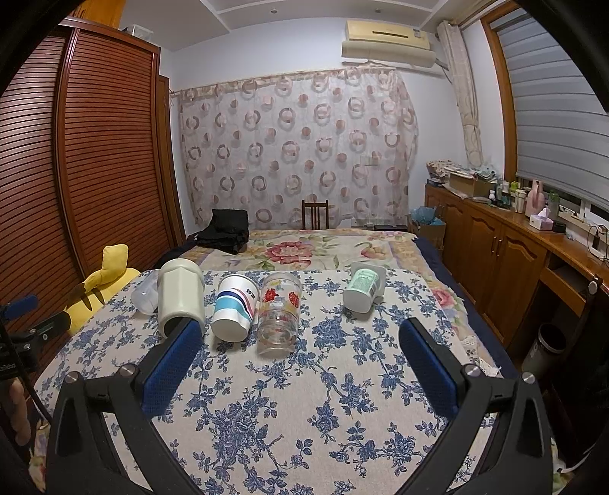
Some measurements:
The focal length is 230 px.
Query: Under 100cm from the camera, pixel (241, 144)? Return JSON.
Result: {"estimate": false}
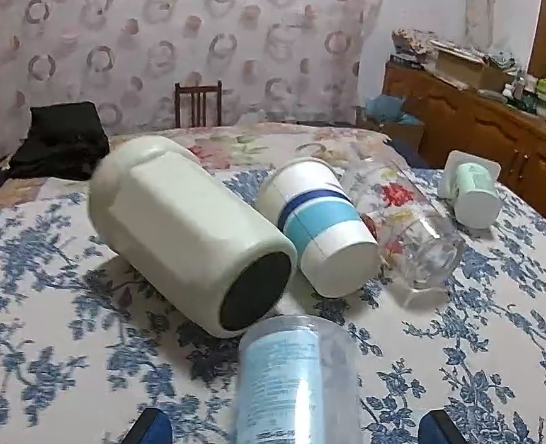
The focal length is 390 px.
Query: Under 90cm from the camera, pixel (206, 108)? Return JSON.
Result: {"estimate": false}
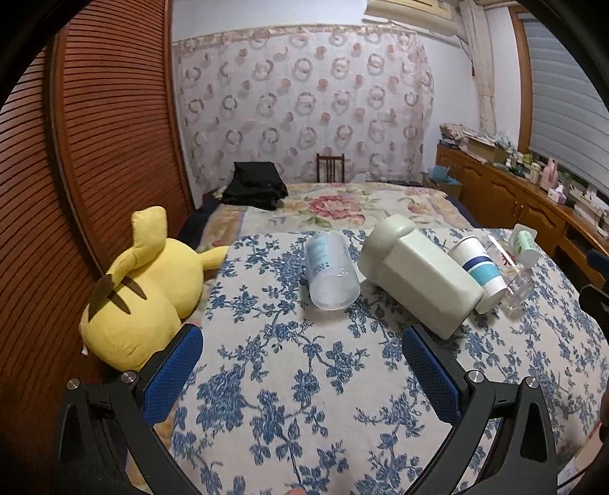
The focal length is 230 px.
Query: Under 400cm from the camera, pixel (281, 120)? Return JSON.
Result: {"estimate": true}
